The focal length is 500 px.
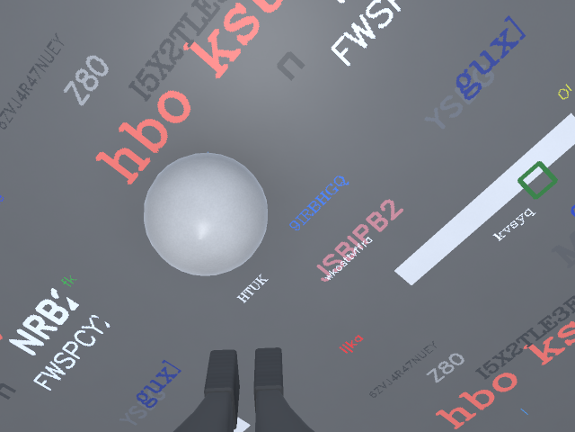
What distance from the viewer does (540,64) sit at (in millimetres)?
238

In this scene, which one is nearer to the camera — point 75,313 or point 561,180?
point 561,180

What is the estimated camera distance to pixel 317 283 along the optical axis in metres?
0.28

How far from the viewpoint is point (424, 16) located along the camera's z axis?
0.746ft

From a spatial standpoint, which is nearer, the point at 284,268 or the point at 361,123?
the point at 361,123

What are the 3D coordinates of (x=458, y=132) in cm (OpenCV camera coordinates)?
(8.5, -4.1, 25.0)

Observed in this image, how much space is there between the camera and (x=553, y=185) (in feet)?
0.86

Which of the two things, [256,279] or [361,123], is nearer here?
[361,123]

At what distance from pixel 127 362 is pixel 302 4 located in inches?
8.82

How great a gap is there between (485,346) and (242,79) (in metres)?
0.21

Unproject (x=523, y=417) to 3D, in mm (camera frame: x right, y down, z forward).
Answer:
(156, 132, 330)

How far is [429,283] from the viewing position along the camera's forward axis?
28.6 cm

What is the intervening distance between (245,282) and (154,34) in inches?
5.36

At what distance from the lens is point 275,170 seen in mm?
255

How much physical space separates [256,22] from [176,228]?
10.0 cm

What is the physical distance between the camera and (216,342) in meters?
0.30

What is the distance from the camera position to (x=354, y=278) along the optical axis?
28.3 cm
